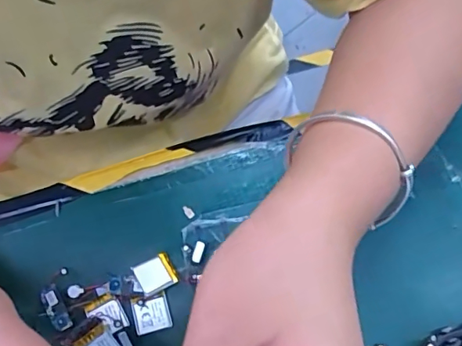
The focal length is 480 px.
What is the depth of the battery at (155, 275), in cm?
29.1
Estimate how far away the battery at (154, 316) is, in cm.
28.4
